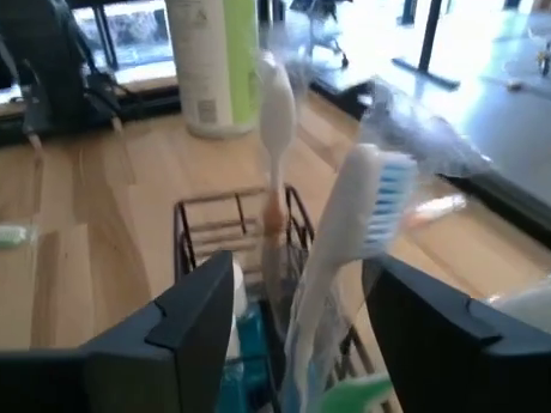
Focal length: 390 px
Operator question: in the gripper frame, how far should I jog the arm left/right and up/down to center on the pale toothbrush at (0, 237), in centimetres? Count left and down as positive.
26.4, 10.8
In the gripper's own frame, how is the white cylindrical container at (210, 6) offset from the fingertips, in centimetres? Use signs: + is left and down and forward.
7.5, -10.2, 36.9
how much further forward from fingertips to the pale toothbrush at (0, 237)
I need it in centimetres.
23.0
